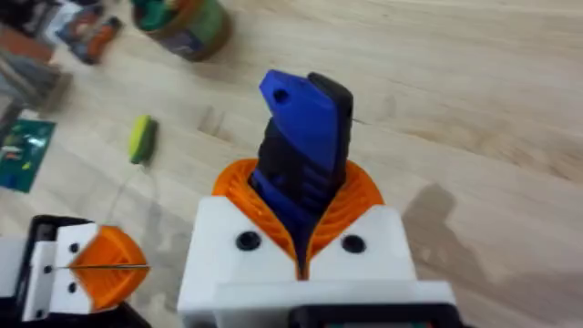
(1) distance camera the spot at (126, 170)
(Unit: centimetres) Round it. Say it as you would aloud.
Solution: Sixty-two centimetres
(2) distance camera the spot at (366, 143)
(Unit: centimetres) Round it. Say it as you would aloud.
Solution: Forty-five centimetres
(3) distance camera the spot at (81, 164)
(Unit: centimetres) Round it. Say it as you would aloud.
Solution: Sixty-seven centimetres
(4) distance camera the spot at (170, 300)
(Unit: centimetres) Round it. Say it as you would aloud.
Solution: Forty-eight centimetres
